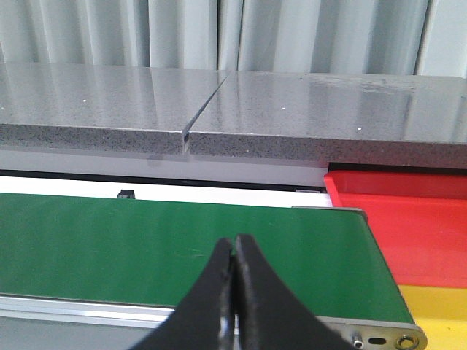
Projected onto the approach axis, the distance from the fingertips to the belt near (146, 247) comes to 177 mm.
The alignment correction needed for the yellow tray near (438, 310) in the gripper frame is 188 mm right and 172 mm down.
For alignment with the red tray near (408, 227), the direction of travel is right.
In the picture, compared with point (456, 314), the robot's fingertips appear higher.
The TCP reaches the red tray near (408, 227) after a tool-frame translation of 234 mm right, 177 mm down and 333 mm forward.
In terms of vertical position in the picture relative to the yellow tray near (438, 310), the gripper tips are further up.
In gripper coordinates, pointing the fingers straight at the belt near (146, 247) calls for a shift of 80 mm left and 110 mm down.
